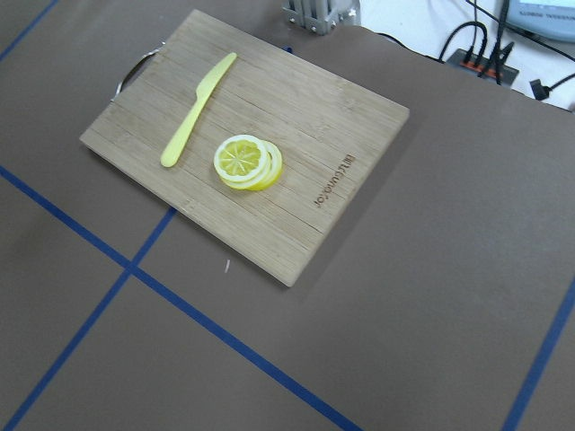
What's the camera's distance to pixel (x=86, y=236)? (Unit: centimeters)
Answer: Around 49.0 cm.
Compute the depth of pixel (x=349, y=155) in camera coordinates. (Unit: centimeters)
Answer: Around 45.7 cm.
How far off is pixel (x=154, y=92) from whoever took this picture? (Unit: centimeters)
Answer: Around 53.2 cm.
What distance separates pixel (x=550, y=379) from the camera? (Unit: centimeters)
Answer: Around 36.5 cm.
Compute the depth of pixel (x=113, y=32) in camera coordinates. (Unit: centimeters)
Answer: Around 60.7 cm.
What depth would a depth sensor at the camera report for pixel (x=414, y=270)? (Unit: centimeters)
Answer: Around 41.7 cm.
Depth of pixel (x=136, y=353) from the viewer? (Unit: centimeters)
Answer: Around 43.1 cm.
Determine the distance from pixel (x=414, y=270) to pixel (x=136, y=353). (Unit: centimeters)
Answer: Around 29.8 cm.
